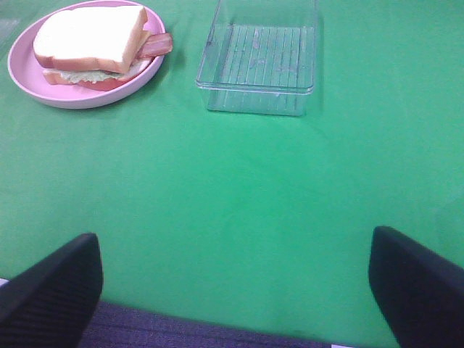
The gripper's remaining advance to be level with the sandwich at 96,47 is 0.355 m.
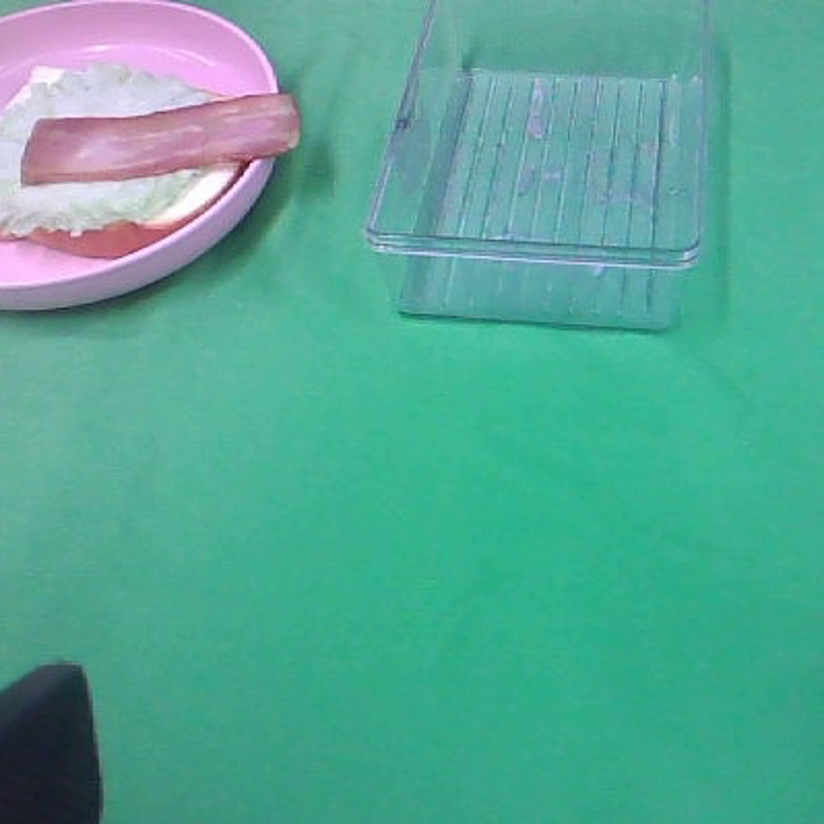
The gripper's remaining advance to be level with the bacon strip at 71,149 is 0.357 m.
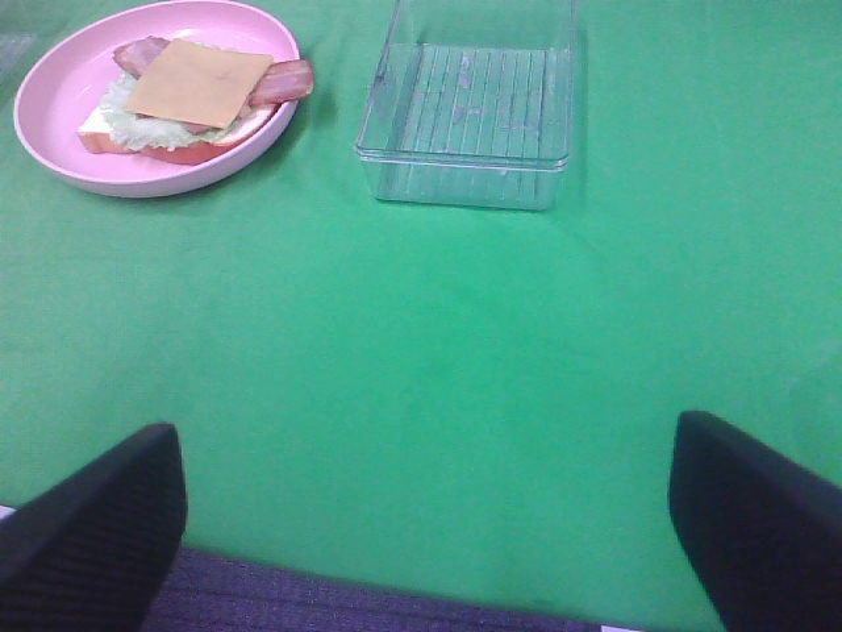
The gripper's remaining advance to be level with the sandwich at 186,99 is 0.356 m.
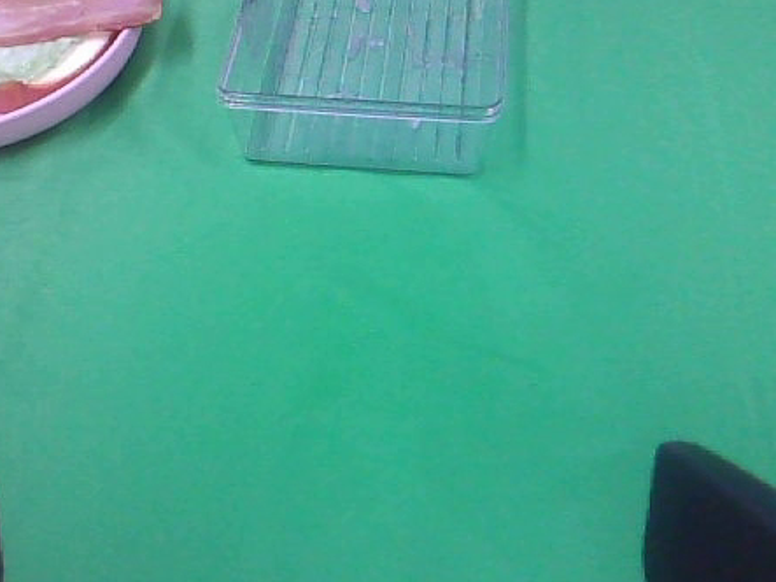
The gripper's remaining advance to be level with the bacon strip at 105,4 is 0.365 m.
